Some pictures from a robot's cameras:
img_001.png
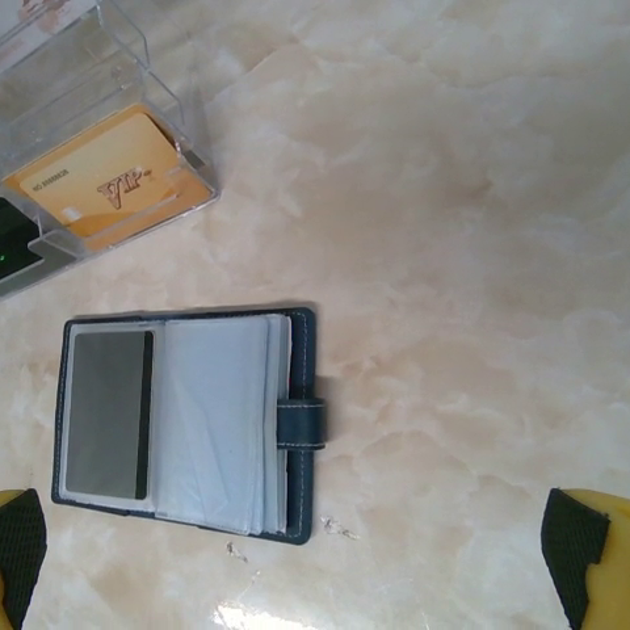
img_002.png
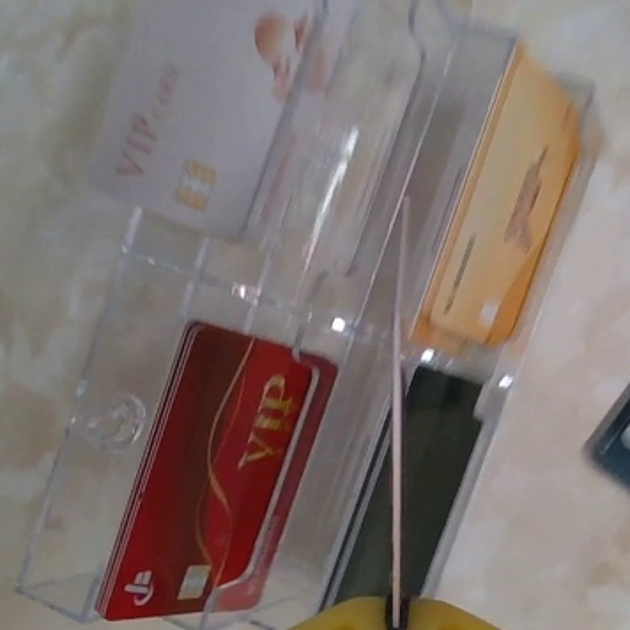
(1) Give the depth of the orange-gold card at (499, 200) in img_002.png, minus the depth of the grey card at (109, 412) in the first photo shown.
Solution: -4.8 centimeters
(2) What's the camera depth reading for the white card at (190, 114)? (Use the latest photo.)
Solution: 18.3 centimeters
